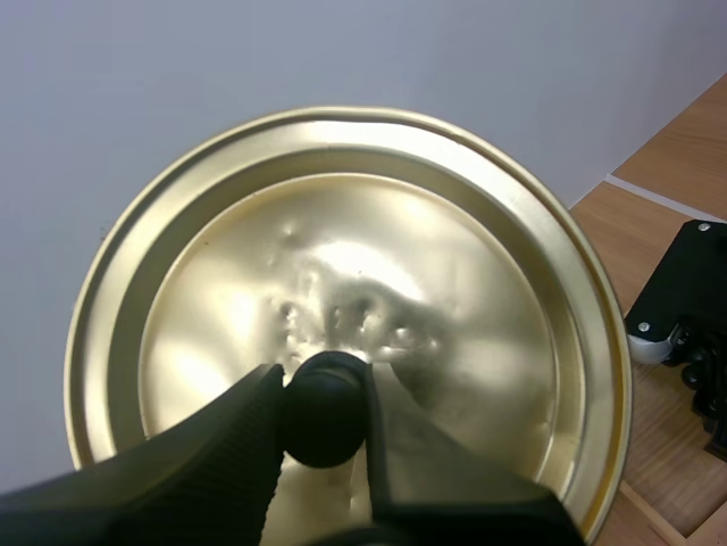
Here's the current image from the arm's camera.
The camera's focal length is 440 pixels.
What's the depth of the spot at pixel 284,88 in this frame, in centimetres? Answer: 29.9 centimetres
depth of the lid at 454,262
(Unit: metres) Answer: 0.141 metres
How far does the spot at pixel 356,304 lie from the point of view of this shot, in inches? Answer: 5.7 inches
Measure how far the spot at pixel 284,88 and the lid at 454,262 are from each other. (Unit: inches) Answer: 8.6 inches
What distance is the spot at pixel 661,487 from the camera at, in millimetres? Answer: 361 millimetres
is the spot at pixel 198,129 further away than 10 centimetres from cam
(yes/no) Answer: yes
